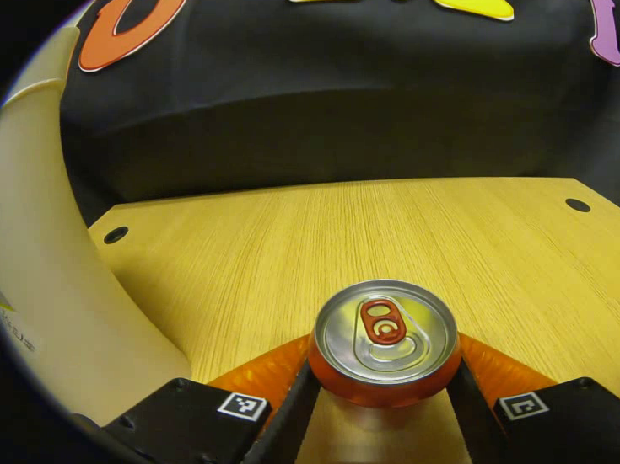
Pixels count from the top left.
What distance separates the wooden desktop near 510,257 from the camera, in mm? 222
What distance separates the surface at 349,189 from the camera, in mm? 399
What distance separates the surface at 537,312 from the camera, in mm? 158
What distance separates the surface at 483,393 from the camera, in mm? 68
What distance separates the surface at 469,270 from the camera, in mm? 221
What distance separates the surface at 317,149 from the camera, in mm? 377
